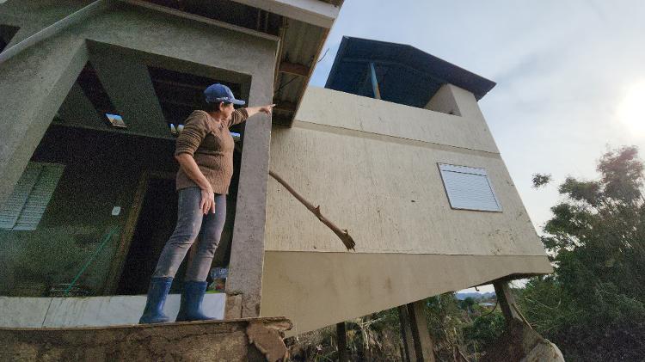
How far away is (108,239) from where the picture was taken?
4.35 m

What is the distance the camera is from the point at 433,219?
17.3 ft

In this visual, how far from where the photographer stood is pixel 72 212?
441 cm

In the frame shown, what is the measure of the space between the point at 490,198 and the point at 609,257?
39.0ft

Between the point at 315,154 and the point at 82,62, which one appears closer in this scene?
the point at 82,62

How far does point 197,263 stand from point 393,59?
8.50 metres

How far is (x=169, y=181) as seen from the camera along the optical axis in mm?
5340

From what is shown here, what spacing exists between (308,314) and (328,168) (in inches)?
99.9

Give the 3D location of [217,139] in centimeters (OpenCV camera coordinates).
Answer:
(-81, -32, 205)

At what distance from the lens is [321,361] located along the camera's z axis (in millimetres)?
9836

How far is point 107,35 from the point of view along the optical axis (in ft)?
9.15

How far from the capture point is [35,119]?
2.13m

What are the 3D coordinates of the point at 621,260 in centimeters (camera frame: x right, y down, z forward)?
(1370, 367, 1221)

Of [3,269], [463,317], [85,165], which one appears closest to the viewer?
[3,269]

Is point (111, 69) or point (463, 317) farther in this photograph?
point (463, 317)

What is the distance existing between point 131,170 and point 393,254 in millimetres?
5053

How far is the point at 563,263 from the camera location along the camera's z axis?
1275 cm

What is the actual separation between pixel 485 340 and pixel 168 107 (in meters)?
15.1

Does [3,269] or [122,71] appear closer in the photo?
[122,71]

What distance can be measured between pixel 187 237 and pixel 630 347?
1488 cm

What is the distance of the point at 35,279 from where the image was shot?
3973 millimetres

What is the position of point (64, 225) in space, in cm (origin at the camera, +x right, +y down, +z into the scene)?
(-416, 72, 430)

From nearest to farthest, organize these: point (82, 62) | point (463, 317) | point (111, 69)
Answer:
point (82, 62), point (111, 69), point (463, 317)
